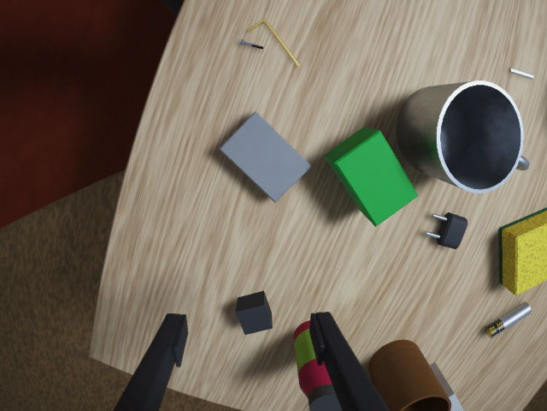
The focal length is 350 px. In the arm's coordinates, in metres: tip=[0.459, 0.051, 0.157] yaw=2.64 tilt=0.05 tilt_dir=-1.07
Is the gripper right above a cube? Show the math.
Cube: at (254, 312)
Where the gripper would land: (255, 228)
Gap right in the image ≈ 0.000 m
Gap up in the image ≈ -0.075 m
Image right, in the arm's axes = (cos(yaw), sin(yaw)) = (cos(2.64), sin(2.64)) = (-0.877, 0.481)
Image up, in the arm's axes = (-sin(yaw), cos(yaw)) = (-0.481, -0.877)
Move = gap right · image right + gap up · image up = 0.000 · (-0.877, 0.481) + (-0.075) · (-0.481, -0.877) = (0.036, 0.066) m
New position = tip + move = (0.459, 0.051) + (0.036, 0.066) = (0.495, 0.117) m
Distance to move = √(0.036² + 0.066²) = 0.075 m
Lined up (within 0.02 m)? 0.075 ≥ 0.02, so no
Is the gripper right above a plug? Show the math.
Plug: at (449, 230)
Where the gripper would land: (255, 228)
Gap right in the image ≈ 0.191 m
Gap up in the image ≈ 0.002 m
Image right, in the arm's axes = (cos(yaw), sin(yaw)) = (cos(2.64), sin(2.64)) = (-0.877, 0.481)
Image up, in the arm's axes = (-sin(yaw), cos(yaw)) = (-0.481, -0.877)
Move = gap right · image right + gap up · image up = 0.191 · (-0.877, 0.481) + 0.002 · (-0.481, -0.877) = (-0.168, 0.090) m
New position = tip + move = (0.459, 0.051) + (-0.168, 0.090) = (0.291, 0.141) m
Distance to move = √((-0.168)² + 0.090²) = 0.191 m
Lined up (within 0.02 m)? 0.191 ≥ 0.02, so no
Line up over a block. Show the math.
Block: at (265, 157)
Where the gripper would land: (255, 228)
Gap right in the image ≈ 0.009 m
Gap up in the image ≈ 0.070 m
Image right, in the arm's axes = (cos(yaw), sin(yaw)) = (cos(2.64), sin(2.64)) = (-0.877, 0.481)
Image up, in the arm's axes = (-sin(yaw), cos(yaw)) = (-0.481, -0.877)
Move = gap right · image right + gap up · image up = 0.009 · (-0.877, 0.481) + 0.070 · (-0.481, -0.877) = (-0.042, -0.057) m
New position = tip + move = (0.459, 0.051) + (-0.042, -0.057) = (0.417, -0.006) m
Distance to move = √((-0.042)² + (-0.057)²) = 0.071 m
Lined up already (within 0.02 m)? 0.071 ≥ 0.02, so no
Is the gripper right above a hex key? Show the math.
Hex key: at (277, 38)
Where the gripper would land: (255, 228)
Gap right in the image ≈ 0.019 m
Gap up in the image ≈ 0.173 m
Image right, in the arm's axes = (cos(yaw), sin(yaw)) = (cos(2.64), sin(2.64)) = (-0.877, 0.481)
Image up, in the arm's axes = (-sin(yaw), cos(yaw)) = (-0.481, -0.877)
Move = gap right · image right + gap up · image up = 0.019 · (-0.877, 0.481) + 0.173 · (-0.481, -0.877) = (-0.100, -0.143) m
New position = tip + move = (0.459, 0.051) + (-0.100, -0.143) = (0.359, -0.092) m
Distance to move = √((-0.100)² + (-0.143)²) = 0.174 m
Lined up (within 0.02 m)? 0.174 ≥ 0.02, so no
